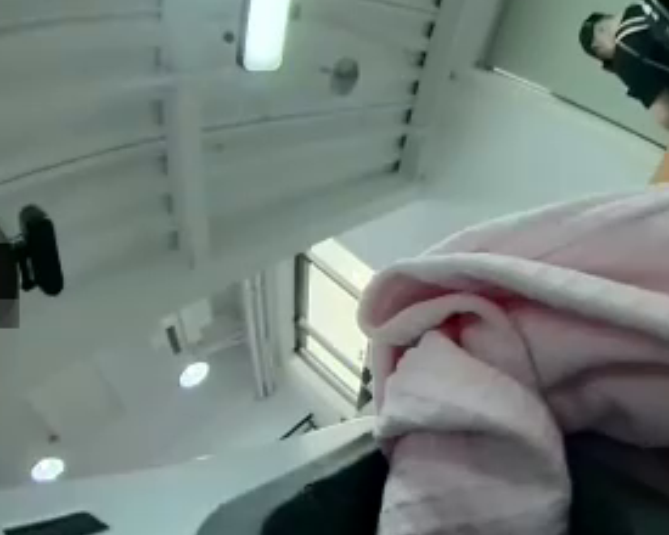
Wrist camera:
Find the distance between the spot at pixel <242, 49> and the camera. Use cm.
150.1 cm

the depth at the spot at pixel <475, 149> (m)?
2.900 m

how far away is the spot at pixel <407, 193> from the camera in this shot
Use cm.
334.7 cm

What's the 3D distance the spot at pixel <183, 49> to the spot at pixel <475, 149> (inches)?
92.0 in

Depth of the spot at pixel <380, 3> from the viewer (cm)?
218.8 cm

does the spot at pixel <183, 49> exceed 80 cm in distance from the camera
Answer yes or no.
Yes

